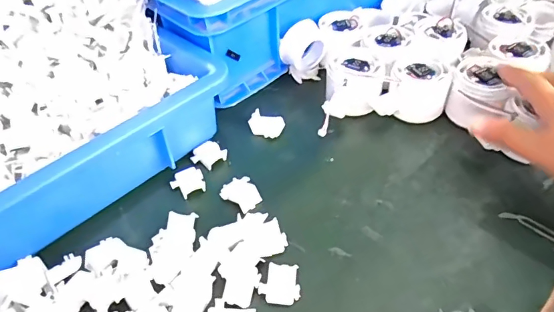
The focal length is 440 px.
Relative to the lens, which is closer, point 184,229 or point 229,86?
point 184,229

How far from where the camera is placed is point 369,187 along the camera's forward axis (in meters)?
0.402

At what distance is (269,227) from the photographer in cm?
36.1

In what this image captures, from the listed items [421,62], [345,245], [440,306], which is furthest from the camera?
[421,62]

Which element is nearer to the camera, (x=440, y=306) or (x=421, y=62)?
(x=440, y=306)

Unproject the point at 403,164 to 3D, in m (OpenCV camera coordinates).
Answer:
(0.119, 0.008, 0.418)

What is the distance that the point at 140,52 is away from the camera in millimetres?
444

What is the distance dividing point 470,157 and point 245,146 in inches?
8.49

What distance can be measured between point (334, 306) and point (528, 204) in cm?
19.5

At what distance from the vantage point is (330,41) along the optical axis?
1.604 feet

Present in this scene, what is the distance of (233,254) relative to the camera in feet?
1.148

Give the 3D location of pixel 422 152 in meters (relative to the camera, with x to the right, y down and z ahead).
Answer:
(0.140, -0.003, 0.424)

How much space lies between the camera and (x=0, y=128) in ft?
1.253

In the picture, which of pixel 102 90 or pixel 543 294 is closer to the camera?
pixel 543 294

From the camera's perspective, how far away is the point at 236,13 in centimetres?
41.7

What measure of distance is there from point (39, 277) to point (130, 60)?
219 millimetres

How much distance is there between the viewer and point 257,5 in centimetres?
43.2

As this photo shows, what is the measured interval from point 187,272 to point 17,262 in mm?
135

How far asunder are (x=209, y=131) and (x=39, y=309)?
8.31 inches

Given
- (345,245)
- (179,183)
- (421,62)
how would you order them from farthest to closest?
(421,62) → (179,183) → (345,245)

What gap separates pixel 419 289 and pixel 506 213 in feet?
0.358

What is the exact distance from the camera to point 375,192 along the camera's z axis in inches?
15.64

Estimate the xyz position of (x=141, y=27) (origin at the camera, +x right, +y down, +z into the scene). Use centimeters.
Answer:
(-14.0, -13.2, 45.1)
